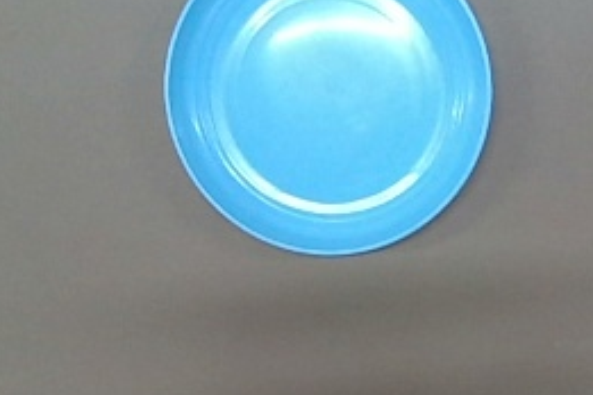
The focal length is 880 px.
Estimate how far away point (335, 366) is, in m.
0.587
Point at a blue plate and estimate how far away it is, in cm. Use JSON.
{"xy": [330, 87], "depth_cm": 54.5}
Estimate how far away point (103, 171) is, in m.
0.564
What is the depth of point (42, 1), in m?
0.545
